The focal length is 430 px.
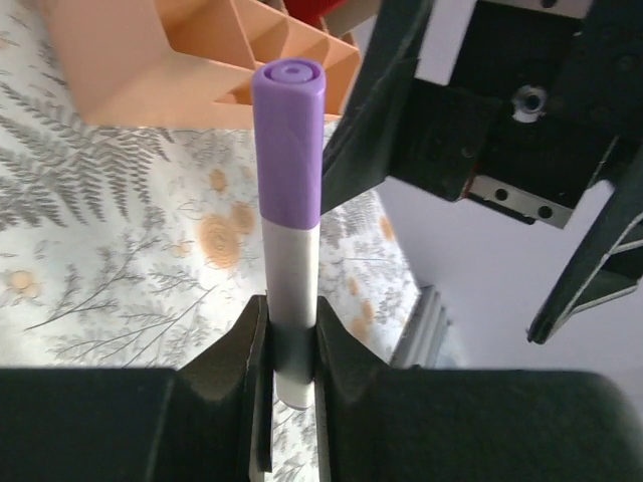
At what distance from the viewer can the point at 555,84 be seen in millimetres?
172

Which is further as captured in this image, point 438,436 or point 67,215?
point 67,215

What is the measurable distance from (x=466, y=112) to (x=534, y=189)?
0.152 feet

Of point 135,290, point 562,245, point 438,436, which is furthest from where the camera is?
point 562,245

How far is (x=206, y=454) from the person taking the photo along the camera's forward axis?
0.168ft

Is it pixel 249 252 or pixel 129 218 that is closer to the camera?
pixel 129 218

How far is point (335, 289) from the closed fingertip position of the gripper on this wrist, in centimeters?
33.1

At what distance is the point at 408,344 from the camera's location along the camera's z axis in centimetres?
59.5

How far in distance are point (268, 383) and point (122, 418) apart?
7.6cm

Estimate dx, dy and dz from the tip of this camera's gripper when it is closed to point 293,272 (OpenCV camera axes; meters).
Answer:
(0.004, -0.013, -0.051)

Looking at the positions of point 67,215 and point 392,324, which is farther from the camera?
point 392,324

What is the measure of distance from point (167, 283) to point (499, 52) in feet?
0.769

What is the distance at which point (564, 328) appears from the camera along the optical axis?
73.2cm

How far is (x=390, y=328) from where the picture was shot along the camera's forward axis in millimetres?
571

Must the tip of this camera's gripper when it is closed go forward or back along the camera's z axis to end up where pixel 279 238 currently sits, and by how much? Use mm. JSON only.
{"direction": "back", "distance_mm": 57}

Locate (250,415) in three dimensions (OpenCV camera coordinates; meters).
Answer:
(-0.012, 0.029, 0.070)

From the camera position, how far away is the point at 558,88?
172mm

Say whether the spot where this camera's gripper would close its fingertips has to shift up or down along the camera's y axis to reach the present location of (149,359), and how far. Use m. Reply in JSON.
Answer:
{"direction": "down", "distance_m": 0.053}

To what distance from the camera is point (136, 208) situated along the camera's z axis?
0.932 ft

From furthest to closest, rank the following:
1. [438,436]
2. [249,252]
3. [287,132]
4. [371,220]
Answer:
[371,220] → [249,252] → [287,132] → [438,436]

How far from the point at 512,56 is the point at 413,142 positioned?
0.053 metres

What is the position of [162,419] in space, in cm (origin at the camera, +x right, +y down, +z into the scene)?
(-1.4, 1.5, 3.6)

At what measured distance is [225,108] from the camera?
343 mm

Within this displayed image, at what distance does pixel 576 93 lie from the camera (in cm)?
16.9

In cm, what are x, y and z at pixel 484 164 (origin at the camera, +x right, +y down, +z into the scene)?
(7.6, -3.6, 20.5)

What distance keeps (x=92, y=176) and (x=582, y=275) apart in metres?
0.263

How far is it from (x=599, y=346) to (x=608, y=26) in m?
0.700
